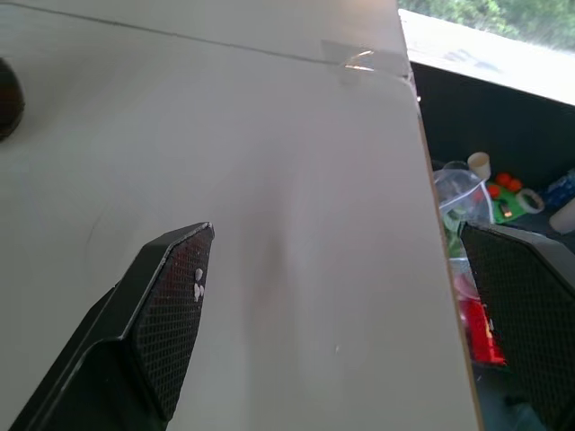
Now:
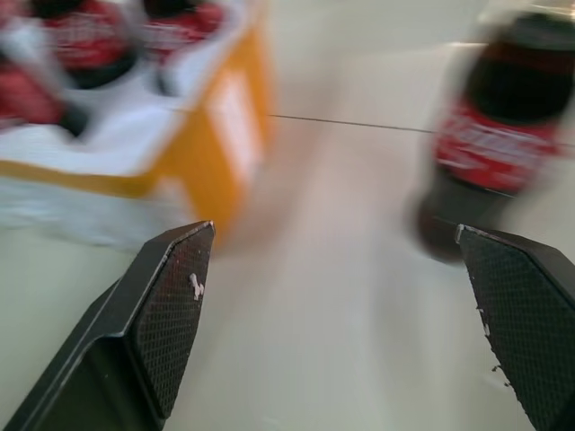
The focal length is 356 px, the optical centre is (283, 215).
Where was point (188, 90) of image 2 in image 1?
out of view
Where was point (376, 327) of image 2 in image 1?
out of view
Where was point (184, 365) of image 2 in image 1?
on the gripper
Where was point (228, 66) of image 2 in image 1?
out of view
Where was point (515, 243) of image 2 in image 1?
on the gripper
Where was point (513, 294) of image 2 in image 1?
on the gripper
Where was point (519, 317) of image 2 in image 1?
on the gripper
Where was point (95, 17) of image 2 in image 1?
out of view
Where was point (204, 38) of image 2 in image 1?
out of view
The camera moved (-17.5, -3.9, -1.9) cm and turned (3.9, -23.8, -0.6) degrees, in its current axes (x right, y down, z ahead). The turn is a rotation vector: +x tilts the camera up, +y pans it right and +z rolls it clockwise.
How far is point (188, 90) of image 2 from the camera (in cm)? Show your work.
Match in image 1: out of view, so can't triangulate
Depth ≈ 18.9 cm
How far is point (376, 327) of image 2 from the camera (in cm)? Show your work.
Match in image 1: out of view, so can't triangulate
Depth ≈ 20.7 cm
